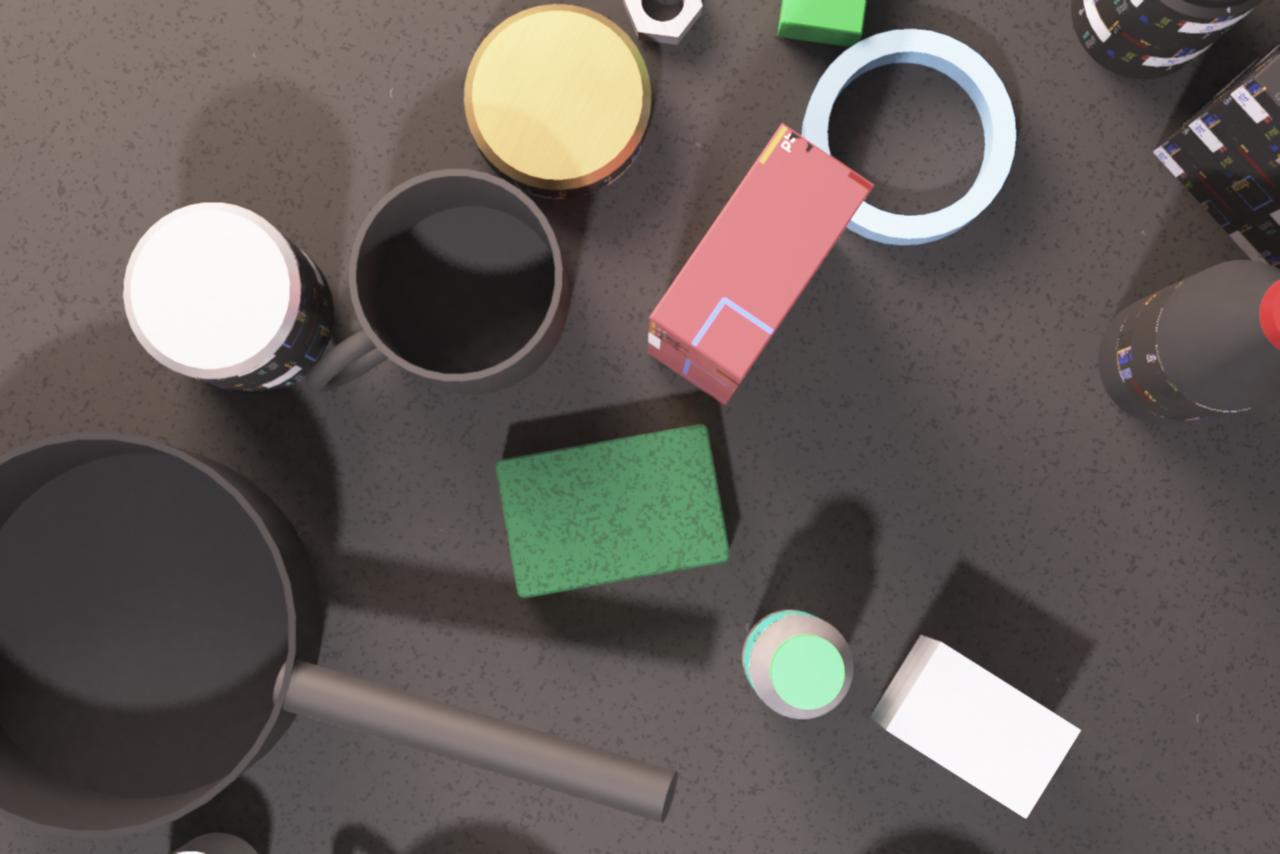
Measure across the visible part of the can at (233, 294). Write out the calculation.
Physical size ≈ 7.3 cm
Edge pixels: (171, 369), (283, 235)
Size in pixels = √((283 − 171)² + (369 − 235)²) = 175 px
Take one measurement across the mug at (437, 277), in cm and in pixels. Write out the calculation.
Physical size ≈ 9.3 cm
Edge pixels: (436, 387), (439, 170)
Size in pixels = √((439 − 436)² + (387 − 170)²) = 217 px
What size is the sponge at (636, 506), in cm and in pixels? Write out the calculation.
Physical size ≈ 9.6 cm
Edge pixels: (507, 529), (718, 492)
Size in pixels = √((718 − 507)² + (529 − 492)²) = 214 px
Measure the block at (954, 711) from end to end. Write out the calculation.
Physical size ≈ 8.3 cm
Edge pixels: (896, 675), (1052, 774)
Size in pixels = √((1052 − 896)² + (774 − 675)²) = 185 px
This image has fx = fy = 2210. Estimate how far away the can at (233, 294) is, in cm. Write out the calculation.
Depth = focal length × physical size / size in pixels = 2210 × 7.3 / 175 = 92.2 cm
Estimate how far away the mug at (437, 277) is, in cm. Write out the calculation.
Depth = focal length × physical size / size in pixels = 2210 × 9.3 / 217 = 94.7 cm
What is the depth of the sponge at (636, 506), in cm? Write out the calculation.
Depth = focal length × physical size / size in pixels = 2210 × 9.6 / 214 = 99.1 cm
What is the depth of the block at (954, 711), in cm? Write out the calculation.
Depth = focal length × physical size / size in pixels = 2210 × 8.3 / 185 = 99.2 cm
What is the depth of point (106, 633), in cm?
101.6
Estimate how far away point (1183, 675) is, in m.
1.019
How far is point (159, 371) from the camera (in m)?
1.026
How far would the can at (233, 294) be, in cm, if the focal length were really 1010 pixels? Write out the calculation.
Depth = focal length × physical size / size in pixels = 1010 × 7.3 / 175 = 42.1 cm
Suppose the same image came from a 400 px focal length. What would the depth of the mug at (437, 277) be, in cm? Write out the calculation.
Depth = focal length × physical size / size in pixels = 400 × 9.3 / 217 = 17.1 cm
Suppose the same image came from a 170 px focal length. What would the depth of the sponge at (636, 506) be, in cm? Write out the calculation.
Depth = focal length × physical size / size in pixels = 170 × 9.6 / 214 = 7.6 cm
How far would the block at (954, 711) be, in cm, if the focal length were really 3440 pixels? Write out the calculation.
Depth = focal length × physical size / size in pixels = 3440 × 8.3 / 185 = 154.3 cm
